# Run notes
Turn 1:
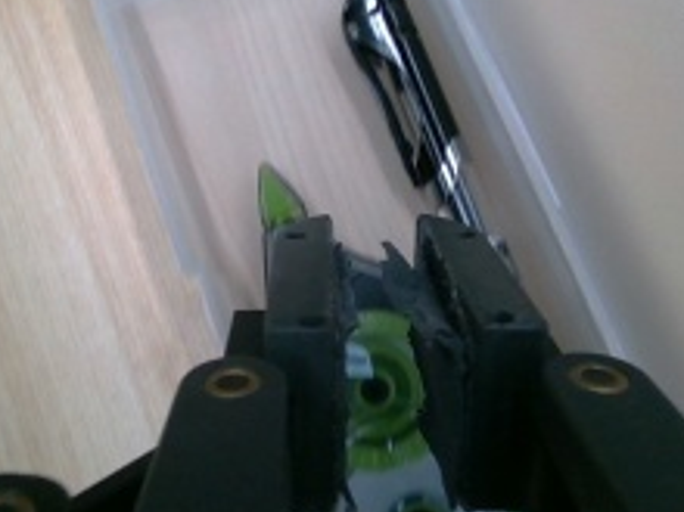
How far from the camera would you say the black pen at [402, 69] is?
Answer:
0.152m.
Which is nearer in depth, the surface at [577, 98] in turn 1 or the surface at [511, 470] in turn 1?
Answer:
The surface at [511, 470] in turn 1.
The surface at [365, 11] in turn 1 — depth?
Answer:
0.153m.
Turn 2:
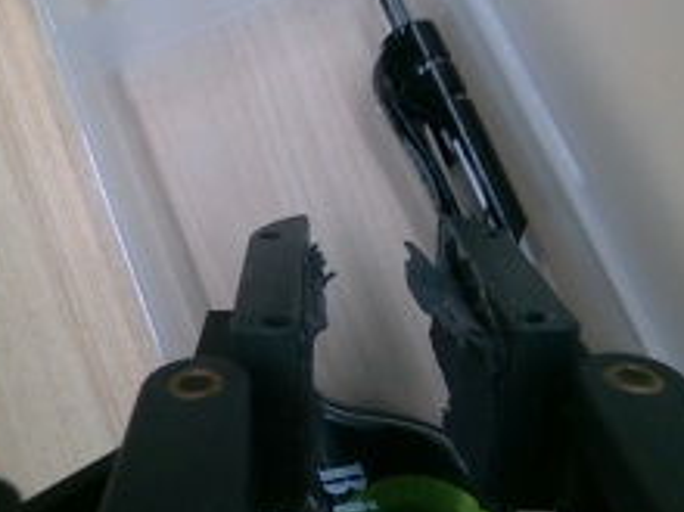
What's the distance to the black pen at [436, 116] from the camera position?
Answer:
0.127m.
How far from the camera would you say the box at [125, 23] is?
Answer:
0.140m.
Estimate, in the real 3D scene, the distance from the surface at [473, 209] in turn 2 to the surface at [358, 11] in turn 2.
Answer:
0.048m.
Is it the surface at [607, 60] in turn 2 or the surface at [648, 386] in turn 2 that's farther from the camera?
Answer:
The surface at [607, 60] in turn 2.
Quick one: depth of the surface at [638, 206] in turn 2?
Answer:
0.130m.
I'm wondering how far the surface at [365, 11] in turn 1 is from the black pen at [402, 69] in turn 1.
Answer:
0.016m.
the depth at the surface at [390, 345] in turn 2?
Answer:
0.129m.
